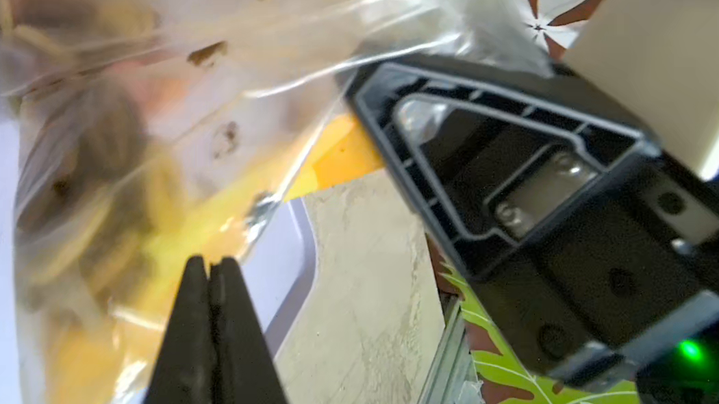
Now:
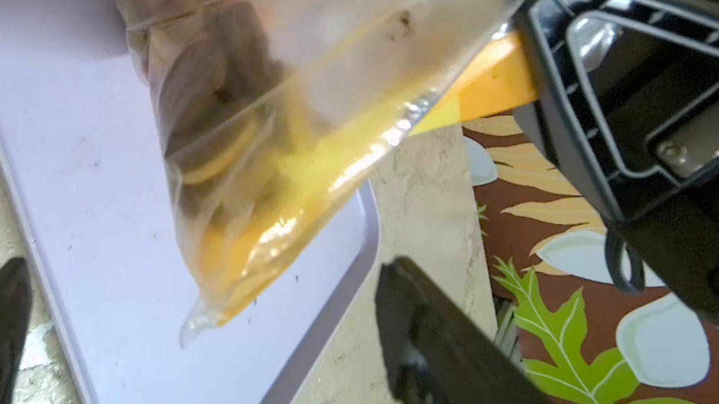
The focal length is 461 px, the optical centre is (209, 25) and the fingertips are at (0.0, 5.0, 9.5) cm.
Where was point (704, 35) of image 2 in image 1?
[520, 109]
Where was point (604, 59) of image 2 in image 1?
[440, 129]
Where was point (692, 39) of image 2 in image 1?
[510, 113]
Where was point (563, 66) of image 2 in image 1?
[396, 143]
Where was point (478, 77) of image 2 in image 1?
[326, 152]
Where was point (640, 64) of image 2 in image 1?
[475, 130]
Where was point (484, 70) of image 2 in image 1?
[330, 145]
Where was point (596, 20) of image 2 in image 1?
[420, 100]
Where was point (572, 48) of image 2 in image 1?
[401, 127]
